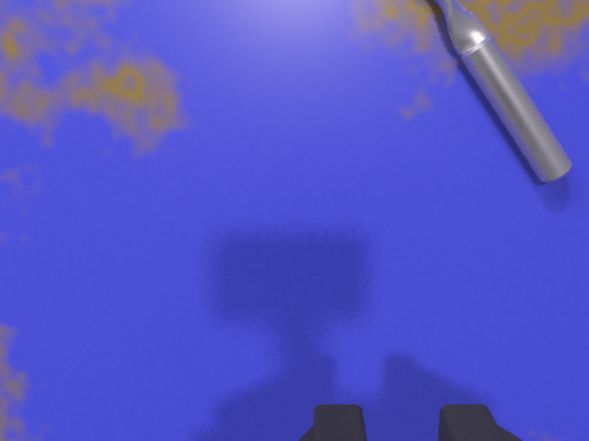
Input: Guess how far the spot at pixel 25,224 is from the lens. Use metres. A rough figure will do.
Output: 0.16
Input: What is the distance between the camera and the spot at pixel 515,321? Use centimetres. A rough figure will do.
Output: 16
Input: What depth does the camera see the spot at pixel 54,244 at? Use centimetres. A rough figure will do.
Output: 16
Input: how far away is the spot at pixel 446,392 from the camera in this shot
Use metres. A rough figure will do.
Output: 0.17
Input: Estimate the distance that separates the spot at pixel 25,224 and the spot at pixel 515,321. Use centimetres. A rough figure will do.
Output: 16
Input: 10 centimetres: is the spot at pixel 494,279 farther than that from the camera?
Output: Yes.
